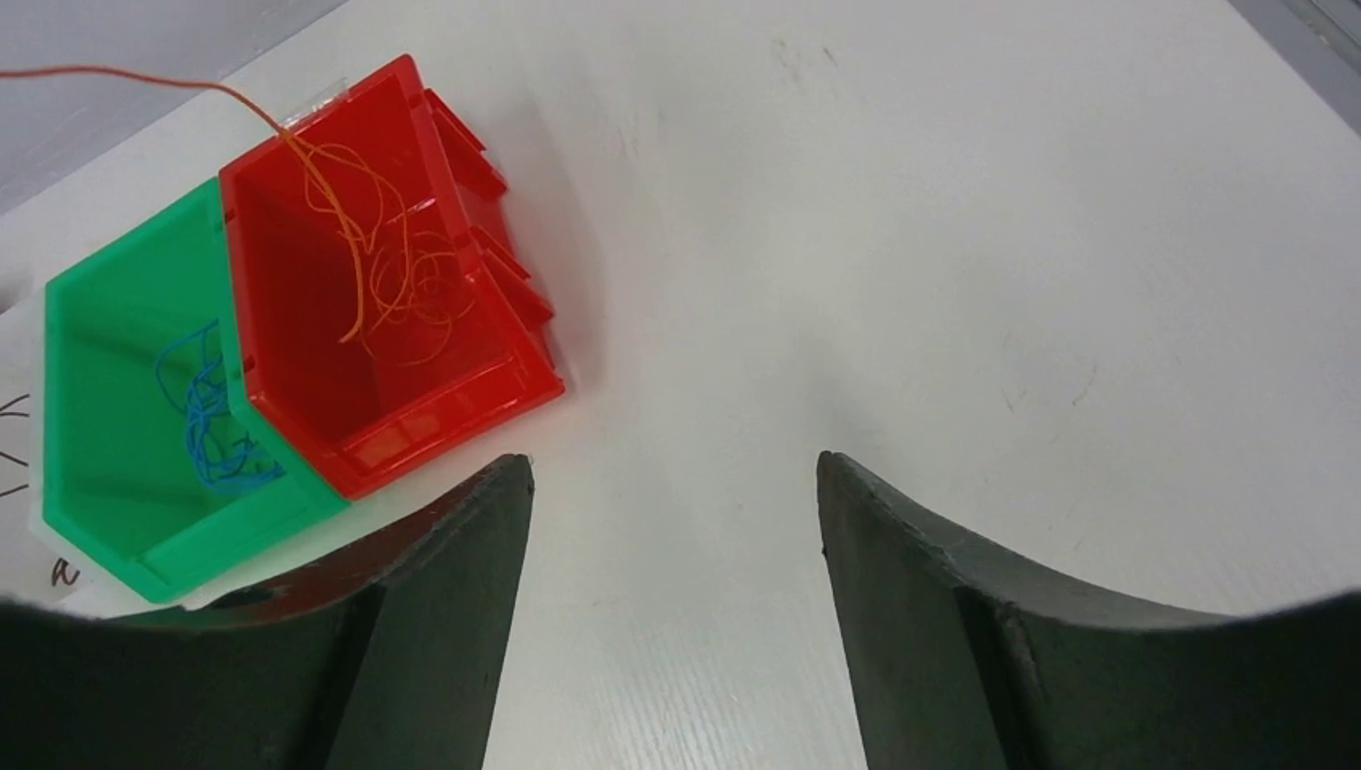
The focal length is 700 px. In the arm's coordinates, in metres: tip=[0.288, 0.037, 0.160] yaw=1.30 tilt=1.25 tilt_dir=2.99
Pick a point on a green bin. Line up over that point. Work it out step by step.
Green bin: at (145, 417)
Where the gripper would land: (795, 543)
Error right in the image ≈ -0.344 m
Error up in the image ≈ 0.075 m
Image right, in the arm's axes = (cos(yaw), sin(yaw)) = (cos(1.30), sin(1.30)) = (0.267, 0.964)
Image up, in the arm's axes = (-sin(yaw), cos(yaw)) = (-0.964, 0.267)
Move = error right · image right + error up · image up = -0.344 · (0.267, 0.964) + 0.075 · (-0.964, 0.267) = (-0.164, -0.312) m
Target = tip + move = (0.288, 0.037) + (-0.164, -0.312) = (0.124, -0.275) m
Length of the move = √((-0.164)² + (-0.312)²) = 0.352 m
Lined up before moving (within 0.02 m)? 0.352 ≥ 0.02, so no
